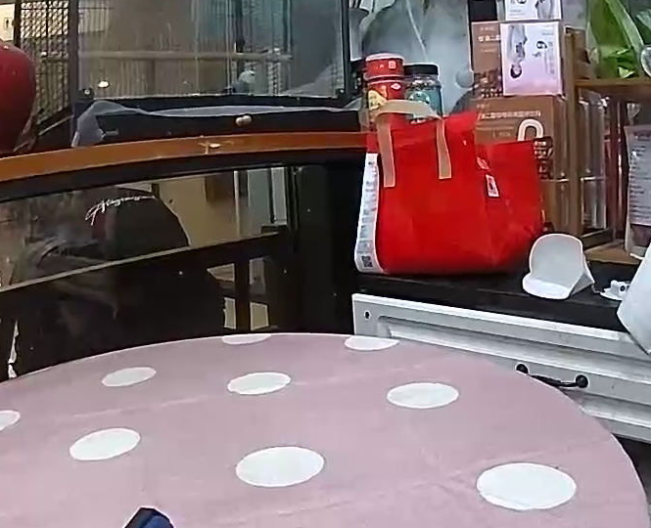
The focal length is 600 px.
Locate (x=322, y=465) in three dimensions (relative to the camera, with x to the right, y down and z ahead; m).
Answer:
(-0.005, 0.156, 0.450)

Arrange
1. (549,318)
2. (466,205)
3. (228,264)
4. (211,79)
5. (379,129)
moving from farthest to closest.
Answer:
(228,264) > (211,79) > (379,129) > (466,205) > (549,318)

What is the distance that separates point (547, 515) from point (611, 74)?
73.8 cm

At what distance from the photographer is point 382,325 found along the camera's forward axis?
3.292ft

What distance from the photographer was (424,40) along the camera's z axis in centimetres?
135.3

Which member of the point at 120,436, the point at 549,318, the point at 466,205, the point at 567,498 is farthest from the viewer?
the point at 466,205

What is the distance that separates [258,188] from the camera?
173.3cm

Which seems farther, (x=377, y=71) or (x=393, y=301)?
(x=377, y=71)

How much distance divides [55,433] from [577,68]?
0.871 meters

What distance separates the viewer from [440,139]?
926 millimetres

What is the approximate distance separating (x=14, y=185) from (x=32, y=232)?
0.774 meters

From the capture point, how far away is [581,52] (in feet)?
2.844

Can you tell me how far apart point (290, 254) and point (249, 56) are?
0.594m

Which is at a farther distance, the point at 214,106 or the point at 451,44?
the point at 451,44

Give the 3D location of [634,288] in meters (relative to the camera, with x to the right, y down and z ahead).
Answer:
(0.382, 0.024, 0.678)

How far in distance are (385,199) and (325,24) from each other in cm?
46.3

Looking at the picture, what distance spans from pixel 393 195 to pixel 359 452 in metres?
0.601

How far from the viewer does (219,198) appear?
1.835 meters

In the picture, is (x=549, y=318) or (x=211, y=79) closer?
(x=549, y=318)

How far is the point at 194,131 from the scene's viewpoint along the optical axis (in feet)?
2.926

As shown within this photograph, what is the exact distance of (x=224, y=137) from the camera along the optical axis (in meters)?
0.860

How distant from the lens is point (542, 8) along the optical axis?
1.034 metres

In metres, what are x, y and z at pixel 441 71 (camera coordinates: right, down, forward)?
(0.245, -0.433, 1.276)
